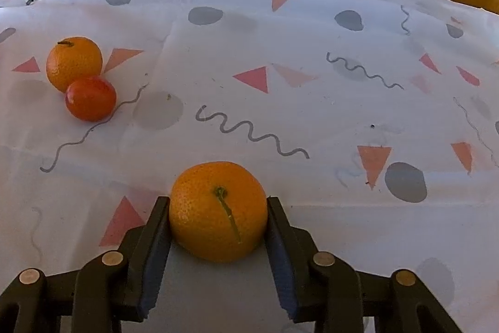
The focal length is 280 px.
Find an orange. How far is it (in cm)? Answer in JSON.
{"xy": [216, 201], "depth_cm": 9.8}
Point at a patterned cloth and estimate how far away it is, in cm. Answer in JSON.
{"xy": [401, 126], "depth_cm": 16.3}
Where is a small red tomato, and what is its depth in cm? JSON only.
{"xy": [88, 97], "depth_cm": 14.8}
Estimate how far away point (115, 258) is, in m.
0.07
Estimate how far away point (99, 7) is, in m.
0.25
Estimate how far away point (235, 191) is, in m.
0.10
